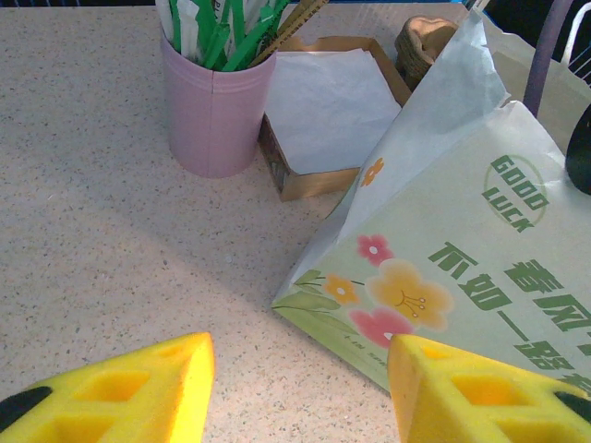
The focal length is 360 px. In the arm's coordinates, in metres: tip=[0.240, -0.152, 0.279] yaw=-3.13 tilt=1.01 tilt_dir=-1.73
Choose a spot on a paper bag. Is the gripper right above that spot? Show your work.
Paper bag: pixel (456, 240)
Going straight down, the gripper lands at: (222, 400)
Offset right in the image ≈ 0.096 m
Offset up in the image ≈ 0.068 m
Image right, in the arm's axes = (cos(yaw), sin(yaw)) = (cos(-3.13), sin(-3.13)) = (-1.000, -0.012)
Image up, in the arm's axes = (-sin(yaw), cos(yaw)) = (0.012, -1.000)
Move = offset right × image right + offset up × image up = 0.096 × (-1.000, -0.012) + 0.068 × (0.012, -1.000) = (-0.095, -0.069) m
New position = tip + move = (0.240, -0.152) + (-0.095, -0.069) = (0.145, -0.221) m
Distance to move = √((-0.095)² + (-0.069)²) = 0.117 m
Lined up (within 0.02 m)? 0.117 ≥ 0.02, so no
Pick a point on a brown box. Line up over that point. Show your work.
Brown box: pixel (294, 185)
Going straight down, the gripper lands at: (222, 400)
Offset right in the image ≈ 0.053 m
Offset up in the image ≈ 0.217 m
Image right, in the arm's axes = (cos(yaw), sin(yaw)) = (cos(-3.13), sin(-3.13)) = (-1.000, -0.012)
Image up, in the arm's axes = (-sin(yaw), cos(yaw)) = (0.012, -1.000)
Move = offset right × image right + offset up × image up = 0.053 × (-1.000, -0.012) + 0.217 × (0.012, -1.000) = (-0.050, -0.218) m
New position = tip + move = (0.240, -0.152) + (-0.050, -0.218) = (0.190, -0.370) m
Distance to move = √((-0.050)² + (-0.218)²) = 0.224 m
Lined up before moving (within 0.02 m)? 0.224 ≥ 0.02, so no
